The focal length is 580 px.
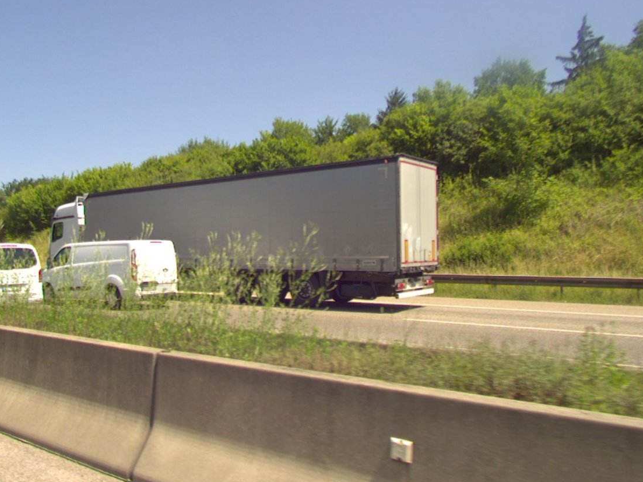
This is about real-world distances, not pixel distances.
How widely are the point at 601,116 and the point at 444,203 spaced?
53.0 ft

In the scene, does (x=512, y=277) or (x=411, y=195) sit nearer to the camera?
(x=411, y=195)

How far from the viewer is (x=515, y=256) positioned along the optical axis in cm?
2413

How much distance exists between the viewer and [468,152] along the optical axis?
104ft

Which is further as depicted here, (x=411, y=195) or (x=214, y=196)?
(x=214, y=196)

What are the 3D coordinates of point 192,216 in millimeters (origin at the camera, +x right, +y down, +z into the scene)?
(-4368, -799, 19135)

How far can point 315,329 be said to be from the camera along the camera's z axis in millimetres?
12480

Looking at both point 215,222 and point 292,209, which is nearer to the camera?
point 292,209

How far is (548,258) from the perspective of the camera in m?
23.8

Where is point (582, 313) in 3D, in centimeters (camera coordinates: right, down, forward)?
(643, 178, 1599)

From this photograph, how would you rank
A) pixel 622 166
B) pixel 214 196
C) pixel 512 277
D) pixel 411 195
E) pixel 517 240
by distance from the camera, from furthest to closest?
pixel 622 166 > pixel 517 240 > pixel 512 277 > pixel 214 196 > pixel 411 195

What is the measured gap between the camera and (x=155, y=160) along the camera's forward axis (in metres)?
45.3

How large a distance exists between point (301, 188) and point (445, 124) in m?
17.6

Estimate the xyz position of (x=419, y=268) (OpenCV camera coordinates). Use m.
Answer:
(2.34, 0.66, 15.04)

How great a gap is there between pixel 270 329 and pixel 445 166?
6.87 metres

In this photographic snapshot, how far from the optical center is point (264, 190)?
1760 cm

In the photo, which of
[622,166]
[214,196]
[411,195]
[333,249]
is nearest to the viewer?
[411,195]

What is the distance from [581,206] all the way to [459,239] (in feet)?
35.4

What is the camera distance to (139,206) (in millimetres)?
20614

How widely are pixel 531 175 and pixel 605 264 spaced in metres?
5.09

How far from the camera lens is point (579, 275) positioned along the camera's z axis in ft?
73.8

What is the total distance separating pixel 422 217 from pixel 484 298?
653 centimetres

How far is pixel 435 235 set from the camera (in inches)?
611
